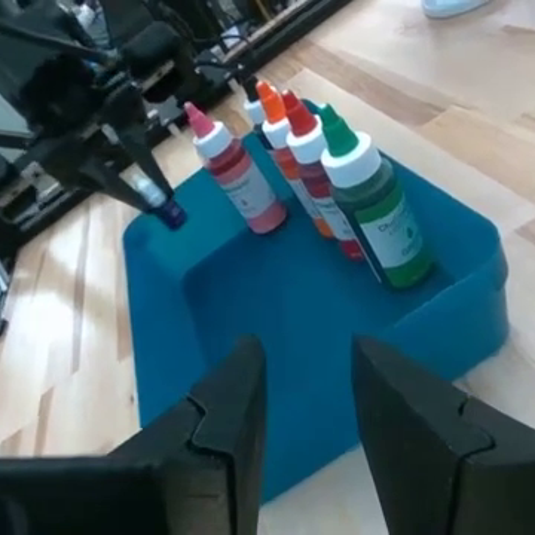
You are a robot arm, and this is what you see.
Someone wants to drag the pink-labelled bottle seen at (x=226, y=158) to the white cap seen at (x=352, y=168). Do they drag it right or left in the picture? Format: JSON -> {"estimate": "right"}
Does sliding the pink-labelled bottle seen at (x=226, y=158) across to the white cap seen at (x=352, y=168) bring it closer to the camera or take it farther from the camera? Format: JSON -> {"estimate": "closer"}
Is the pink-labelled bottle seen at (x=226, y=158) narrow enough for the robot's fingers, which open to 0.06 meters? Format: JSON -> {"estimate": true}
